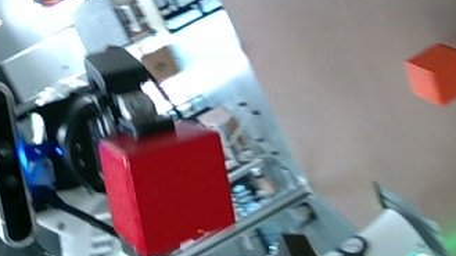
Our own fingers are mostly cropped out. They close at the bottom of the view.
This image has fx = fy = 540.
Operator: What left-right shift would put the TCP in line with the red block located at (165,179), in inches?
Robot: Right by 0.5 inches.
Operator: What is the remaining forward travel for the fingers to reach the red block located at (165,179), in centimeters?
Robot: 5.5 centimeters.
